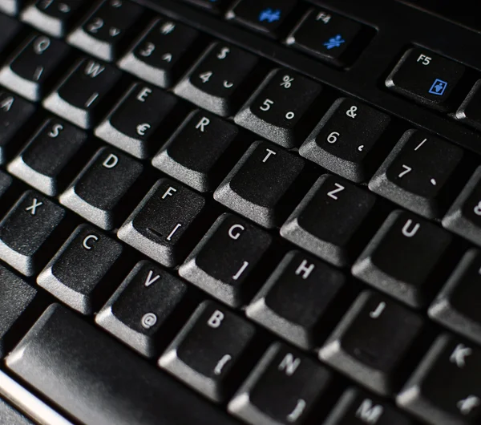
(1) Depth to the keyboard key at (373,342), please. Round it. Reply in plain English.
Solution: 16 cm, roughly.
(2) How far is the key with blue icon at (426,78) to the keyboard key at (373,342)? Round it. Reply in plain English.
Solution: About 6 cm, straight-line.
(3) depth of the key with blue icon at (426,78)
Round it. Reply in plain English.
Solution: I'd say 18 cm.
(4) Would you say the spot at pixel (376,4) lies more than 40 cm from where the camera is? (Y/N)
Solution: N.
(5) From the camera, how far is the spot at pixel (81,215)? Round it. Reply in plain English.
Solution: Somewhere near 19 cm.
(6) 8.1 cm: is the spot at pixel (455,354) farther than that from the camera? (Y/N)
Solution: Y.
